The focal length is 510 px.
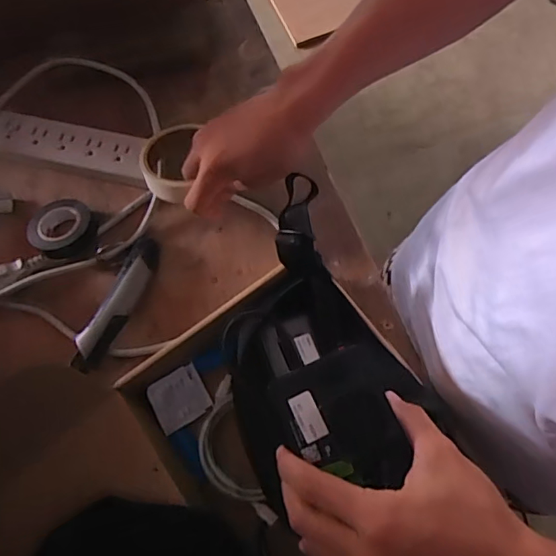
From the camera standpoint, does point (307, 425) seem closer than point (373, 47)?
Yes

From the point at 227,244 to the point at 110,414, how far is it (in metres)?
0.203

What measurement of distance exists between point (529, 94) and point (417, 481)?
60.97 inches

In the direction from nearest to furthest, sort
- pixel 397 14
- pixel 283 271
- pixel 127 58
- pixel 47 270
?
1. pixel 397 14
2. pixel 283 271
3. pixel 47 270
4. pixel 127 58

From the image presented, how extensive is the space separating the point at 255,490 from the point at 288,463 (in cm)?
14.8

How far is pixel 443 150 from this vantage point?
1.504 meters

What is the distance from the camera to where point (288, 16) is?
5.688 feet

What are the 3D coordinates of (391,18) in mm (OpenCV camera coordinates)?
(87, -201, 379)

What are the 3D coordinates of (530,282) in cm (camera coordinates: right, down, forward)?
(15.6, 0.3, 30.2)

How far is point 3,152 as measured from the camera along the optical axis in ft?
1.971

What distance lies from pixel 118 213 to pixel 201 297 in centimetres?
13.4

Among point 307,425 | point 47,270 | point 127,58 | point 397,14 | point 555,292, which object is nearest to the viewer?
point 555,292

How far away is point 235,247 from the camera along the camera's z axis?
21.84 inches

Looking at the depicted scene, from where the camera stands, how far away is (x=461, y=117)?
150.4 cm

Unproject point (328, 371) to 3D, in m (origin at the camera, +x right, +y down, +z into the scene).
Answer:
(0.034, 0.063, 0.346)

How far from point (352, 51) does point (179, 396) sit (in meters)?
0.340

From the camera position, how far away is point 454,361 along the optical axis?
422 millimetres

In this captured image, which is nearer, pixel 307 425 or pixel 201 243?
pixel 307 425

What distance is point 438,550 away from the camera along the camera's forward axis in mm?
280

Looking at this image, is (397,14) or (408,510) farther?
(397,14)

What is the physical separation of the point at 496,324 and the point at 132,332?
1.154 feet

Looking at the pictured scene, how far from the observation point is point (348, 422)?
34.8 centimetres

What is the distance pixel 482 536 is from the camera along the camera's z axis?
280mm
